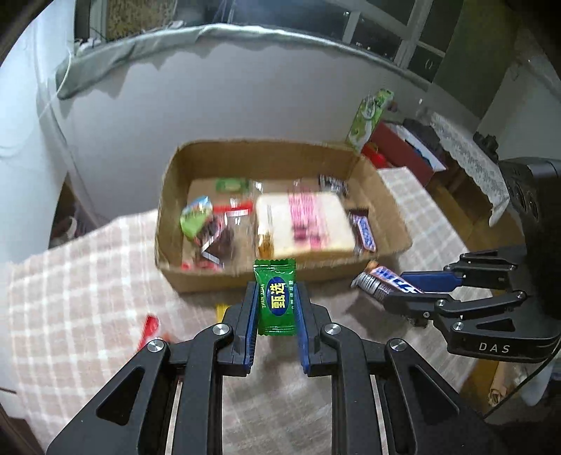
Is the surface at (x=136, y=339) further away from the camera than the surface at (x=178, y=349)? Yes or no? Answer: yes
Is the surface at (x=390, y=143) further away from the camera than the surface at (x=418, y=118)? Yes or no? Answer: no
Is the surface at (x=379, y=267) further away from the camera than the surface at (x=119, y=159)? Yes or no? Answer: no
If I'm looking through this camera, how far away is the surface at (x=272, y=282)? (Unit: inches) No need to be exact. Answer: It's roughly 5 inches from the lens.
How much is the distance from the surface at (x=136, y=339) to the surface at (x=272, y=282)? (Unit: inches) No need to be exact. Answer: ~6 inches
